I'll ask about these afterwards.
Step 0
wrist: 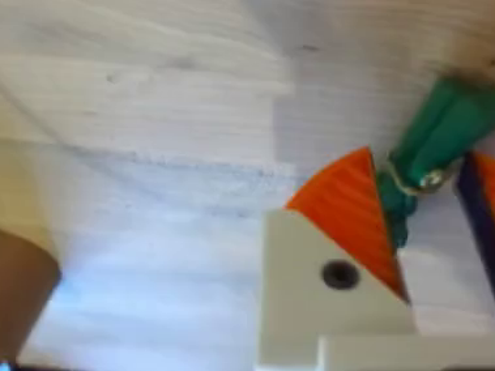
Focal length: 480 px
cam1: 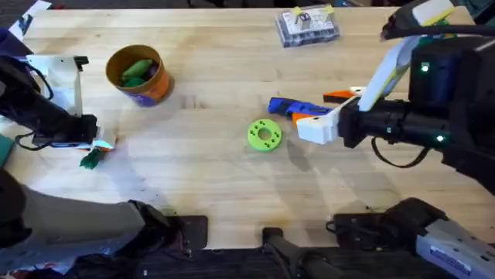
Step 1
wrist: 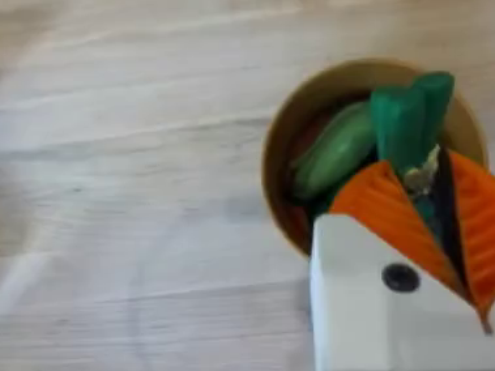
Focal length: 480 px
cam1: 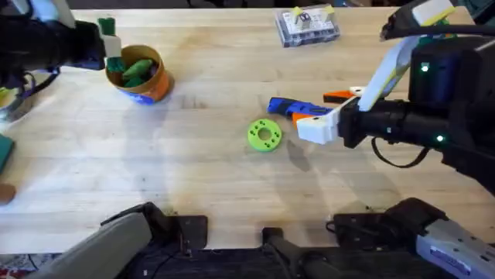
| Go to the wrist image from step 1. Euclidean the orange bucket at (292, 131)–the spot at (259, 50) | 0.12 metres |
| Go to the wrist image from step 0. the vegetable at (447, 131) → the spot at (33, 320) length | 0.23 metres |
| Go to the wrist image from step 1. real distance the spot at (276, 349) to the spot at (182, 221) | 0.12 metres |
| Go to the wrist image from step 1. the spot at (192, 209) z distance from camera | 0.39 metres |
